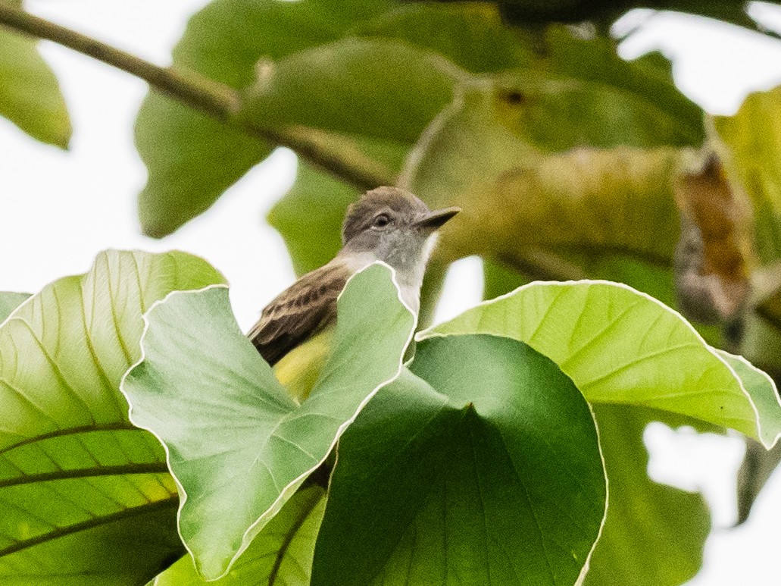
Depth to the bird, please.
53.5 cm
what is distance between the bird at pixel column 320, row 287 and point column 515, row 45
17.7 cm
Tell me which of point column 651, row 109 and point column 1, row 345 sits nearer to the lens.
Point column 1, row 345
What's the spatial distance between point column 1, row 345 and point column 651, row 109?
35.0 cm
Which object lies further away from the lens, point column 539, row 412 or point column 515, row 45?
Point column 515, row 45
